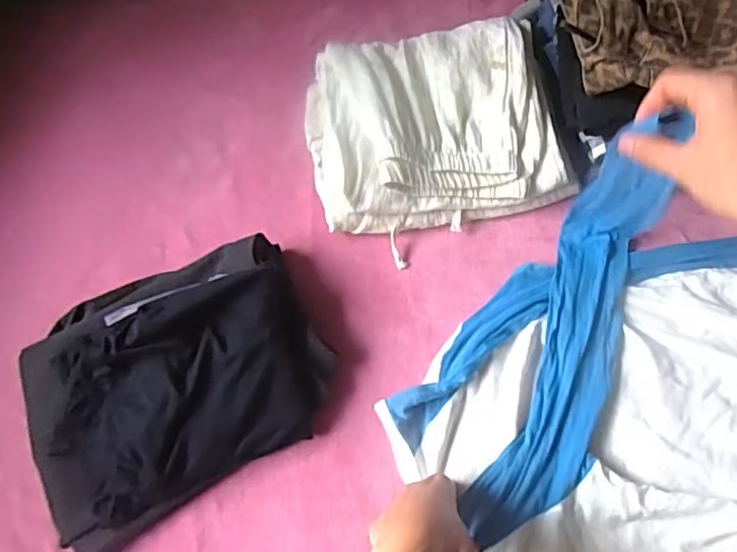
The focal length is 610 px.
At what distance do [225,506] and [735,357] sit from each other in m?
0.492

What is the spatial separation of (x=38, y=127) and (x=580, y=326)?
69.0 centimetres

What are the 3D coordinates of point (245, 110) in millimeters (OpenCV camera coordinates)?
(-152, -212, 794)

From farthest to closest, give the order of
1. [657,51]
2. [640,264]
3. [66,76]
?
[66,76], [640,264], [657,51]

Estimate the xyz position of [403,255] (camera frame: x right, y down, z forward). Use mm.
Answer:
(40, -24, 664)

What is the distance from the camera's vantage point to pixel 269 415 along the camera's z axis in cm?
57.4

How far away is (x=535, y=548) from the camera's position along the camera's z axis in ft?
1.694

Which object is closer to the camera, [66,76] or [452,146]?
[452,146]

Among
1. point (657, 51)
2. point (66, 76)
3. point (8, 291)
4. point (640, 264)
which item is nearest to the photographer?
point (657, 51)

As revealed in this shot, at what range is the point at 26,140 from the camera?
80.0 centimetres

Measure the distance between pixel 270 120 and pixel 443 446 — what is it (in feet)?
1.480

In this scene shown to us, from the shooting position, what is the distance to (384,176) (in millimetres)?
630

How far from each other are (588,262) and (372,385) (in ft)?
0.822

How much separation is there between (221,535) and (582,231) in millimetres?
440

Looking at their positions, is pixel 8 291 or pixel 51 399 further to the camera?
pixel 8 291

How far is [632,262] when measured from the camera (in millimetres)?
607

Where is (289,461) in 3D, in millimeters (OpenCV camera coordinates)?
(-67, 166, 594)

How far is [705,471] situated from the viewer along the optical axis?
0.525 m

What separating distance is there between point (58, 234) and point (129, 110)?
188mm

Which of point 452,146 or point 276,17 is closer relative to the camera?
point 452,146

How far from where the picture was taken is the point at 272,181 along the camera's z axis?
28.84 inches

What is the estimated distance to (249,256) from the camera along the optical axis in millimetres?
627

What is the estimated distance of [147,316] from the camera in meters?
0.578
